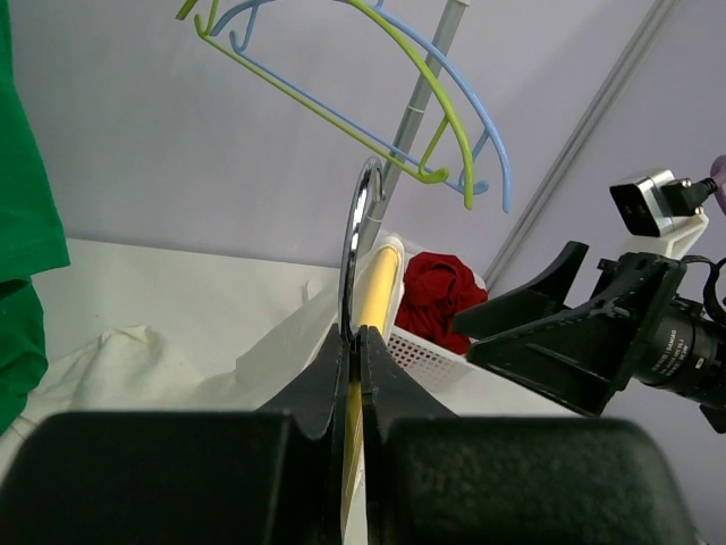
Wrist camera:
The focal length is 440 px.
Query: Could you figure out which of pixel 565,250 and pixel 526,94 is farther away?
Result: pixel 526,94
Query: How far is it from pixel 16,375 over to pixel 565,250, in millimetres? A rough figure will do.
Result: about 543 mm
Query: Identify the one closer to the camera: pixel 135,365 or pixel 475,86.
Result: pixel 135,365
Query: Estimate how far from the lens pixel 390,259 is. (in millimetres) A rough figure will do.
Result: about 236 mm
Query: Camera-to-pixel 16,375 range, in millimetres? A rough figure will do.
Result: about 451 mm
Query: How far from the camera would you say pixel 611,241 is, in millimetres? A rough figure will do.
Result: about 926 mm
